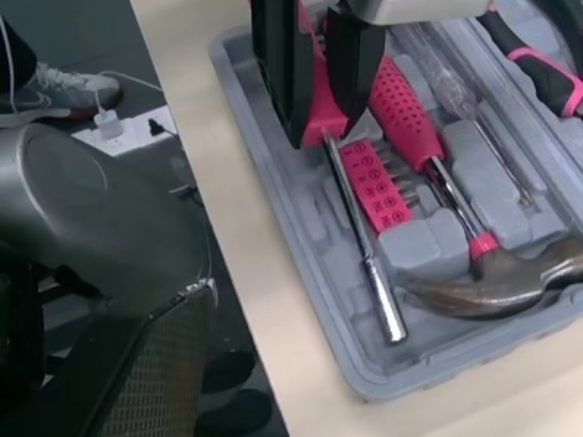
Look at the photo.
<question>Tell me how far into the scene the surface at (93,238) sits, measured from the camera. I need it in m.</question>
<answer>0.376 m or so.</answer>
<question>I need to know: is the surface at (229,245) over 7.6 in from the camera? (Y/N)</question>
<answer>Y.</answer>
